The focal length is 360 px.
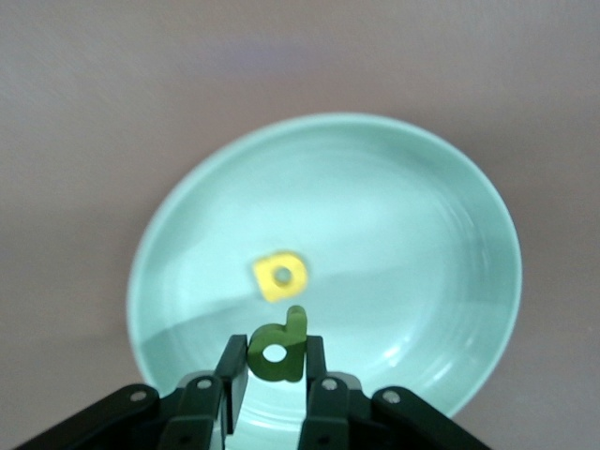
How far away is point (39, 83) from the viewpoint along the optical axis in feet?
0.518

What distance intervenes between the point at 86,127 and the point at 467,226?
0.192m

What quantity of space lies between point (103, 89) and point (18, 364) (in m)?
0.156

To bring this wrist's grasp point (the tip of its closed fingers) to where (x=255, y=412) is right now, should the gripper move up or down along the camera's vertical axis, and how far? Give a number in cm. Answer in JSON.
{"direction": "down", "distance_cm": 5.1}

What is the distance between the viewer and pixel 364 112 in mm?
179

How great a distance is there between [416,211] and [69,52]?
17.8cm

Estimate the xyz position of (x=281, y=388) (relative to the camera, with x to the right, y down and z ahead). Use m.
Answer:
(-0.012, 0.097, 0.216)

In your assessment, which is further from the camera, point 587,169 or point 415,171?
point 587,169

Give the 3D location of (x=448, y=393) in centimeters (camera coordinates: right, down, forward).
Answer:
(8.8, 10.0, 21.6)

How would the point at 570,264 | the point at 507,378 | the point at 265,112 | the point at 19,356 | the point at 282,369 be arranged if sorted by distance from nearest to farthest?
1. the point at 282,369
2. the point at 265,112
3. the point at 19,356
4. the point at 570,264
5. the point at 507,378

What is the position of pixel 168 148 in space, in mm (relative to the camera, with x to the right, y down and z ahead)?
(-64, -37, 173)

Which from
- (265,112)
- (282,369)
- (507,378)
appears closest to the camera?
(282,369)

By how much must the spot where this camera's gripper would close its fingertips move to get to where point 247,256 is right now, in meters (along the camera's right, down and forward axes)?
(-0.017, -0.044, 0.025)

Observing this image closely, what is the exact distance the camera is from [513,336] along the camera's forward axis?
233 millimetres

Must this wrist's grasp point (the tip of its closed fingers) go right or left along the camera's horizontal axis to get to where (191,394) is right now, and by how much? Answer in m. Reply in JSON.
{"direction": "left", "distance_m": 0.024}

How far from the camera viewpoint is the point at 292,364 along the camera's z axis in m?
0.146

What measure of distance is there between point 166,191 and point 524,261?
0.682 feet

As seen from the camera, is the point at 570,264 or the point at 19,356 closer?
the point at 19,356

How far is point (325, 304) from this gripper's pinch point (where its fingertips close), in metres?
0.049

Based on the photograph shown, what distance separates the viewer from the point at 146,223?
0.598 ft

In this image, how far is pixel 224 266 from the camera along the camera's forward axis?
0.188m

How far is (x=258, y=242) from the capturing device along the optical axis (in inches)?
7.36

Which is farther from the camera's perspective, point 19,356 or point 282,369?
point 19,356

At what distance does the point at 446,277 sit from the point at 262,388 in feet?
0.410

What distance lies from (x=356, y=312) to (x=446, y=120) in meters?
0.114

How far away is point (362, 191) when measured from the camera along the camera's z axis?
184mm

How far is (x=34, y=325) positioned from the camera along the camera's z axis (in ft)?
0.627
